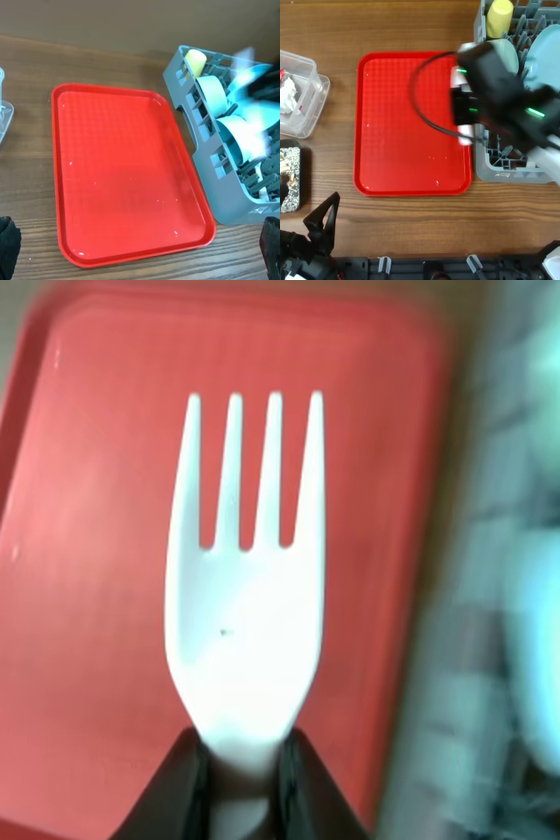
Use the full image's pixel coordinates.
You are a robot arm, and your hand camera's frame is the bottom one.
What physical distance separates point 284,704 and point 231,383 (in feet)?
1.072

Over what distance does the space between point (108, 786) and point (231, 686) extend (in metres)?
0.304

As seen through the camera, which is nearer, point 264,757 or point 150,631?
point 264,757

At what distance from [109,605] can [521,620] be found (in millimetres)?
257

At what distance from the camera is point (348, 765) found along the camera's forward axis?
326mm

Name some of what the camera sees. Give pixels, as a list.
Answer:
- white plastic fork (247, 578)

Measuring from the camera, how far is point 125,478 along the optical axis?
1.210 ft

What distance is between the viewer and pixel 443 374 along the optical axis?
367 mm

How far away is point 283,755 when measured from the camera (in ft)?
0.266

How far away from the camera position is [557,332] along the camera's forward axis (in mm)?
241

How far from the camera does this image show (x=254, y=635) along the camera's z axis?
8.9cm

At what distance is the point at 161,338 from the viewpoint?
1.256 feet

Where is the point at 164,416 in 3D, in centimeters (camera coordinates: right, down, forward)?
(-8.5, -10.4, 37.4)

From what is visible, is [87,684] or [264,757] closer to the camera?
[264,757]

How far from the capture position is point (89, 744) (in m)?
0.344

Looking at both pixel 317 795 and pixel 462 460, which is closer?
pixel 317 795

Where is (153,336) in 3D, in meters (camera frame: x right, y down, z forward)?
(-0.095, -0.167, 0.384)

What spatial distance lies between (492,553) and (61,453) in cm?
29.9
